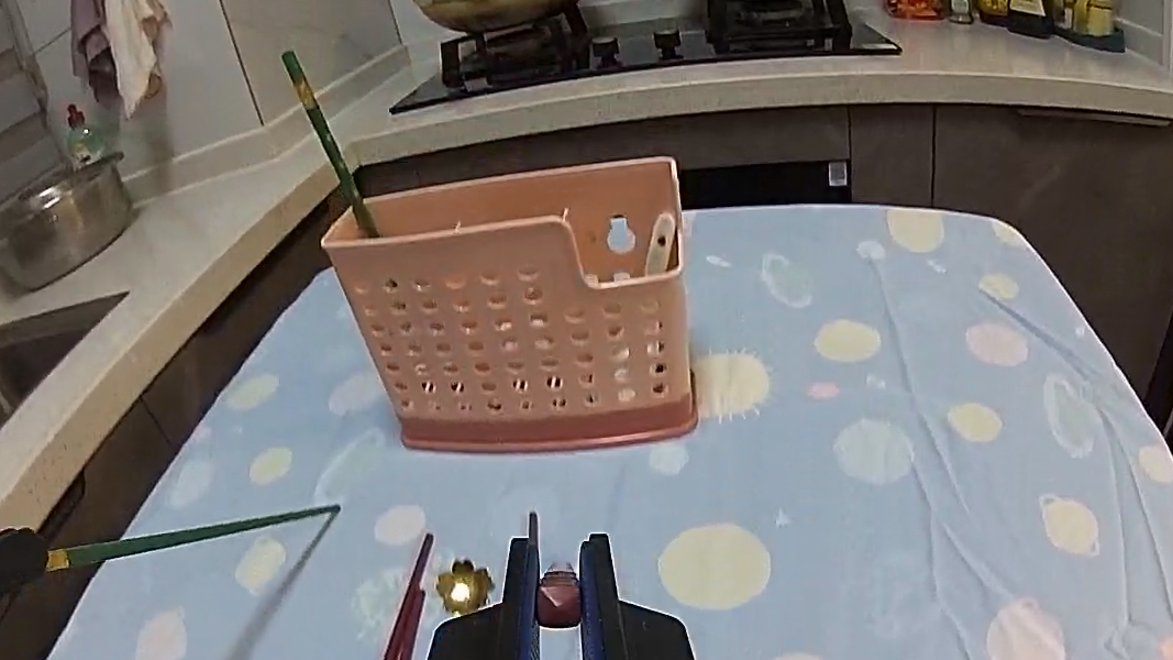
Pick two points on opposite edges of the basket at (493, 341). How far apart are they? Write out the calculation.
Actual size ≈ 15.8 cm
Opposite edges: (496, 177), (528, 450)
Apparent size = sqrt((528 - 496)^2 + (450 - 177)^2) = 275 px
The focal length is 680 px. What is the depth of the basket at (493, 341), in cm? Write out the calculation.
Distance = focal length * actual size / apparent size = 680 * 15.8 / 275 = 39.1 cm
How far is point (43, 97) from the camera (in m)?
0.876
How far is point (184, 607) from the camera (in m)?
0.347
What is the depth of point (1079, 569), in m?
0.253
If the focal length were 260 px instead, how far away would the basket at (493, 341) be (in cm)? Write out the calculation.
Distance = focal length * actual size / apparent size = 260 * 15.8 / 275 = 14.9 cm
